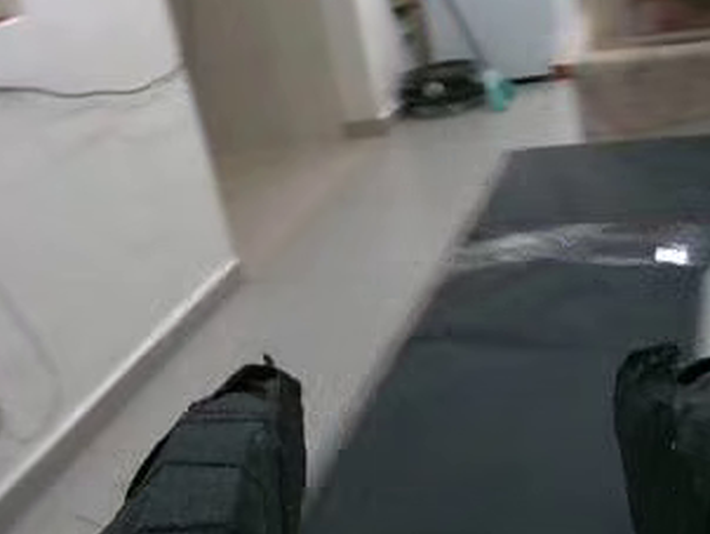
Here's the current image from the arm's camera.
Depth comparison of the surface at 652,330 and the surface at 356,523: the farther is the surface at 652,330.
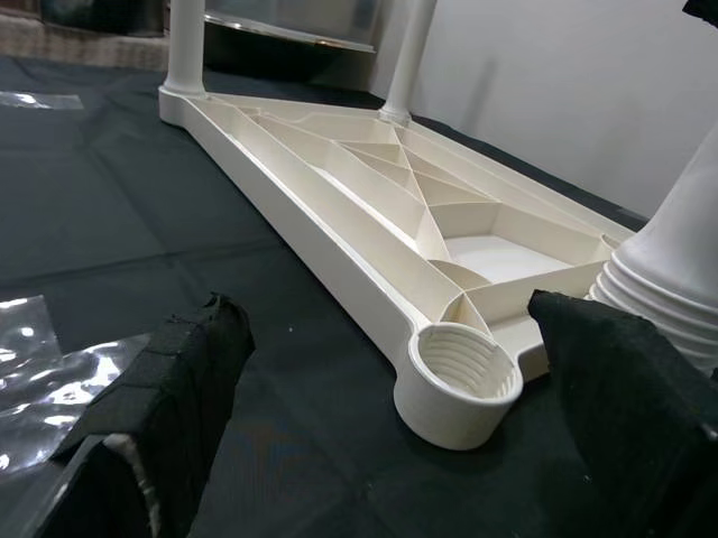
Depth comparison of the surface at 598,348 and the surface at 673,211: the farther is the surface at 673,211.
